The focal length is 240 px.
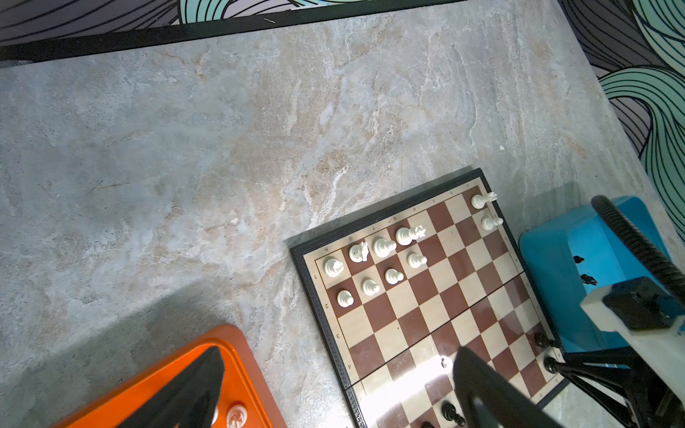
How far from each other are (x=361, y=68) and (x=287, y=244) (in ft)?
0.84

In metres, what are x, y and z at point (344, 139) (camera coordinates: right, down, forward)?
(0.009, -0.098, 0.316)

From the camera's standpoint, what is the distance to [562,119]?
1.414 feet

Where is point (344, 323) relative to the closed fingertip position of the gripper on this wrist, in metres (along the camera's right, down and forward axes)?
(0.008, 0.052, 0.162)

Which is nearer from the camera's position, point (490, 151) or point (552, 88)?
point (490, 151)

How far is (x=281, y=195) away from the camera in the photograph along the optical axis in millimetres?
282

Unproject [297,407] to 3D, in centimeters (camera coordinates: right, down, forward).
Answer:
(-4.1, 17.8, 24.6)

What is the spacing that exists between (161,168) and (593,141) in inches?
27.06

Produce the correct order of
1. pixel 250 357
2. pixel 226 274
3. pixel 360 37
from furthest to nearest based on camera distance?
pixel 360 37, pixel 226 274, pixel 250 357

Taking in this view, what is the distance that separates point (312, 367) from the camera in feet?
0.84

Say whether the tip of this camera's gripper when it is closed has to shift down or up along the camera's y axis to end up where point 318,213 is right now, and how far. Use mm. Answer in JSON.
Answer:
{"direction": "up", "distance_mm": 58}

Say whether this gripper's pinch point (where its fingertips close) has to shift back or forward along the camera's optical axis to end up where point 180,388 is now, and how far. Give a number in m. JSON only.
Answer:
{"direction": "back", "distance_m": 0.023}

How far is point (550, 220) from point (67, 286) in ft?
1.96

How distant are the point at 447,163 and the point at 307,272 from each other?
0.25 m

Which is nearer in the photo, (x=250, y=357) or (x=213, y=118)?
(x=250, y=357)

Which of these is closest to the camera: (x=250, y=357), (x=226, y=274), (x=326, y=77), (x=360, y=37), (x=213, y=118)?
(x=250, y=357)

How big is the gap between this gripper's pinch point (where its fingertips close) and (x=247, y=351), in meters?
0.17

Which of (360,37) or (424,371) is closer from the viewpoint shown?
(424,371)

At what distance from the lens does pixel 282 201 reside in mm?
281

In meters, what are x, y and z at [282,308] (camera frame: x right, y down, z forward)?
(-0.059, 0.089, 0.260)

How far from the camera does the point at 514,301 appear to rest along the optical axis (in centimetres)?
31.6

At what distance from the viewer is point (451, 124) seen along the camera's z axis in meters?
0.36

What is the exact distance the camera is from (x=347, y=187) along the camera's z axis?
30.4cm

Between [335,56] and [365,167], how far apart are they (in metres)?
0.15

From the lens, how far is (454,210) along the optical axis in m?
0.32

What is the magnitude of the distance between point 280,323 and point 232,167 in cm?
16.9

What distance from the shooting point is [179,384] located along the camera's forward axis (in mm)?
73
